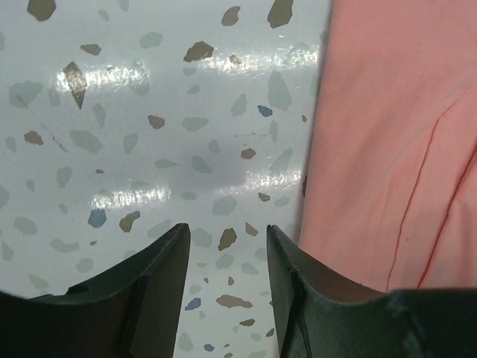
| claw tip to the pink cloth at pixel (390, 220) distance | 15.6 cm. |
